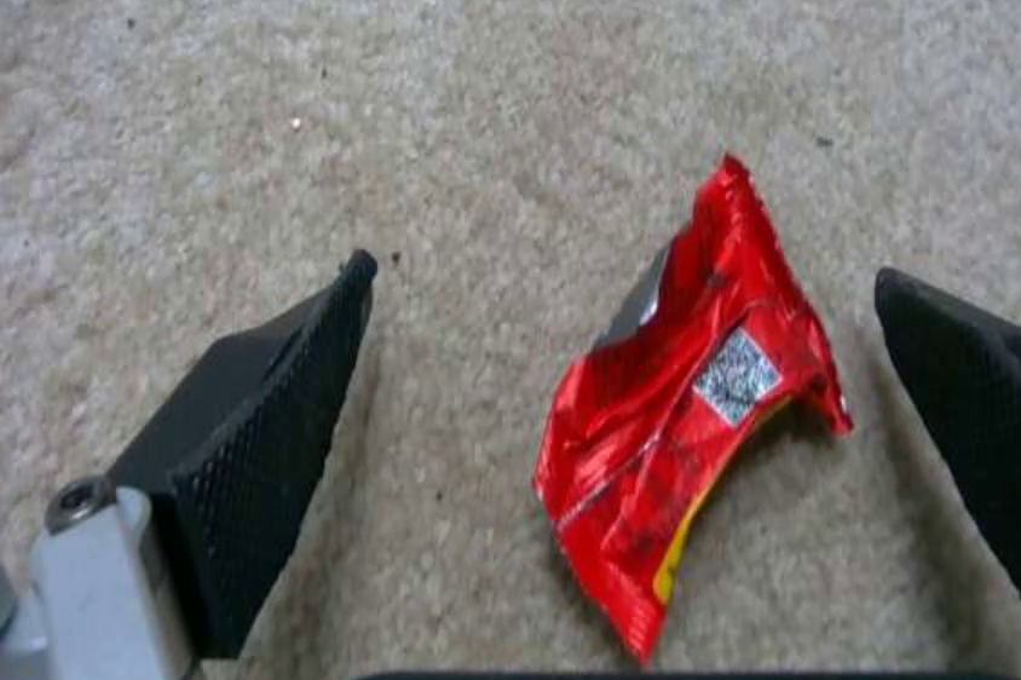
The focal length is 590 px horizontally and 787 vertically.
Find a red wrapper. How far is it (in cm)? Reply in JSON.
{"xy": [678, 408], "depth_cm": 11.1}
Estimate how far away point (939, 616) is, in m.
0.109
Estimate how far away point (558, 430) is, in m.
0.107
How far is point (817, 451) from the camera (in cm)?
12.3
